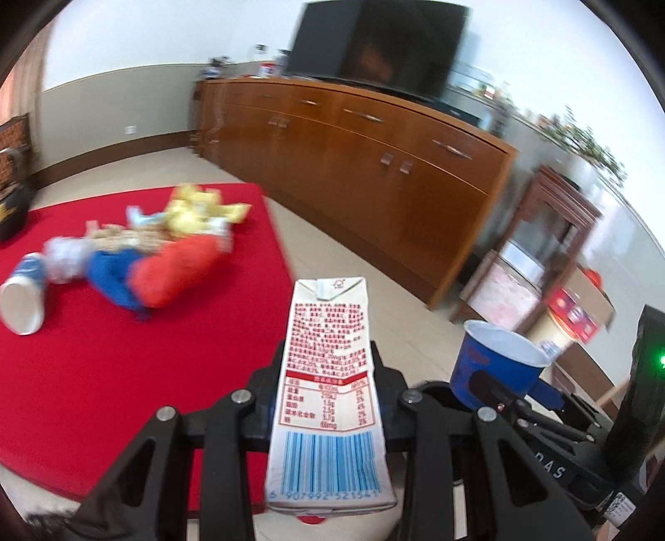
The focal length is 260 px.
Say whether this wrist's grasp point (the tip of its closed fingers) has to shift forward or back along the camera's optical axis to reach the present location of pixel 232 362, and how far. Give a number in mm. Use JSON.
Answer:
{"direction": "forward", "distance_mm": 70}

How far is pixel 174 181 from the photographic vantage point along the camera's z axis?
4.908ft

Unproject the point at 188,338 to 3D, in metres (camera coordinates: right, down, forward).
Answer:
(-0.124, 0.050, 0.204)

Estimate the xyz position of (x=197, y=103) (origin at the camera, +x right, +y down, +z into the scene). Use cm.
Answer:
(-127.7, -181.3, 184.8)

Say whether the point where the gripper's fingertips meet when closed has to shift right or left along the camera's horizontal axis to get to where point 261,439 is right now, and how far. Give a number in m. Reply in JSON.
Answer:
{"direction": "left", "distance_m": 0.019}

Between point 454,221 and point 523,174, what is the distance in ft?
1.793

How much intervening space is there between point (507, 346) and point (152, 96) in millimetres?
2902

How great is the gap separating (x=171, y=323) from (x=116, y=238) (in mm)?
161

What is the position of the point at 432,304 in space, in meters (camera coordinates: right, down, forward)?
(0.464, 0.090, 1.025)

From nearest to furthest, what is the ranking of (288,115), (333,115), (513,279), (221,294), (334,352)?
1. (334,352)
2. (221,294)
3. (513,279)
4. (333,115)
5. (288,115)

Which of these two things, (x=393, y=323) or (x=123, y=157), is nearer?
(x=393, y=323)

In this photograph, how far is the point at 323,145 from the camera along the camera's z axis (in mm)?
1092

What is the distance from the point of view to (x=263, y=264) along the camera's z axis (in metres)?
0.306

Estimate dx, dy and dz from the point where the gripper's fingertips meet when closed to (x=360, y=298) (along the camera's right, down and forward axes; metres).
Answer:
(0.017, -0.028, -0.010)

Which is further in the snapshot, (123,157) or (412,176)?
(123,157)

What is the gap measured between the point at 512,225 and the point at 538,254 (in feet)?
1.521

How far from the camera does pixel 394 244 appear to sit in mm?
1064

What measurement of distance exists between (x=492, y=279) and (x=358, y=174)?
0.717 metres

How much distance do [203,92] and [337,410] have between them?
2.482 metres

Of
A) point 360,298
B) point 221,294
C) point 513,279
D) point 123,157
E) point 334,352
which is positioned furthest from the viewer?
point 123,157

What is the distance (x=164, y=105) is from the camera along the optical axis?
5.478 feet

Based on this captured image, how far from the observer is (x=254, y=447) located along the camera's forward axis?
0.067 metres

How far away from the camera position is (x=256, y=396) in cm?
7.9

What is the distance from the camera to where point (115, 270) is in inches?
7.61

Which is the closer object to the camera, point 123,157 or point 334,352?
point 334,352

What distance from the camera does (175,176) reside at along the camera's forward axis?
155.7 centimetres

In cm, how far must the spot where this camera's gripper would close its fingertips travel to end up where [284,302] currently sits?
14.4
